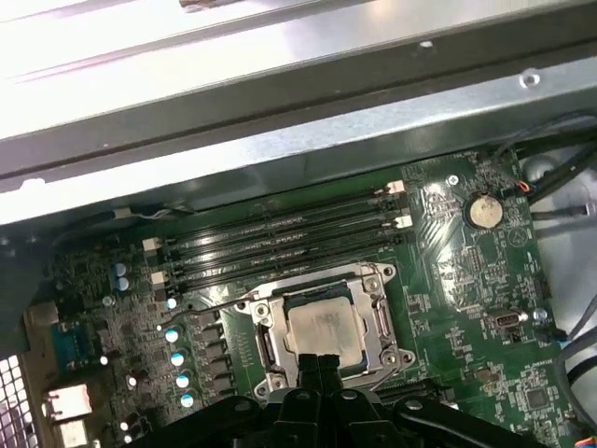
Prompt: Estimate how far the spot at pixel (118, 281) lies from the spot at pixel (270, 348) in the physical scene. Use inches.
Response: ~4.0 inches

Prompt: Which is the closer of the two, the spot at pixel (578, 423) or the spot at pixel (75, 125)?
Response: the spot at pixel (75, 125)

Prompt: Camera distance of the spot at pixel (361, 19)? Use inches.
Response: ~10.2 inches

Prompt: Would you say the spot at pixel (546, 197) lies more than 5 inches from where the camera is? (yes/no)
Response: yes

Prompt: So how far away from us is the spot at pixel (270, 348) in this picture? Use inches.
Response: ~8.9 inches

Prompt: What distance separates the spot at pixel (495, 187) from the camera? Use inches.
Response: ~9.1 inches

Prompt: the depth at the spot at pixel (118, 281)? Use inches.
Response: ~8.9 inches

